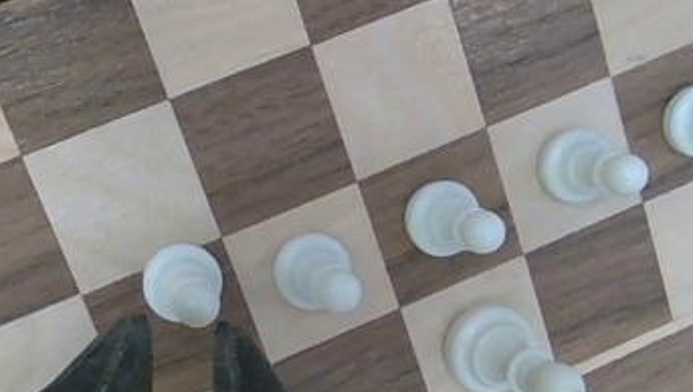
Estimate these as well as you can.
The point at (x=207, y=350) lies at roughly 7.0 inches from the camera.
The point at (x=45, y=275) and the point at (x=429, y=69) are 3.5 inches apart.
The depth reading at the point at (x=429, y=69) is 7.3 inches.
